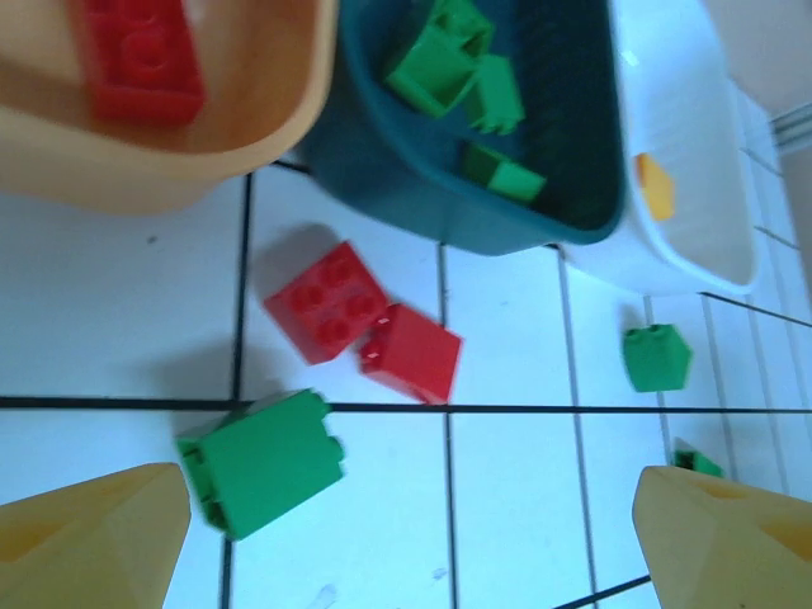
Looking at this image, would you say the green lego at x=486, y=165 sits within 300 mm of the gripper's fingertips in a direct line?

yes

Measured against the green lego at x=486, y=165, does the red lego at x=334, y=301 sit left or right in the frame?

left

To land on the green lego at x=486, y=165, should the red lego at x=334, y=301 move up or down on screen?

up

To narrow the gripper's gap from the green plastic block at x=272, y=457, is a move to the left or to the right needed?

left

When the green lego at x=486, y=165 is the comparison point, does the green plastic block at x=272, y=457 sit closer to the camera or farther from it?

closer

The green plastic block at x=272, y=457 doesn't move. Which direction in the frame, up or down, does the green lego at x=486, y=165 have to travel to reach it?

down

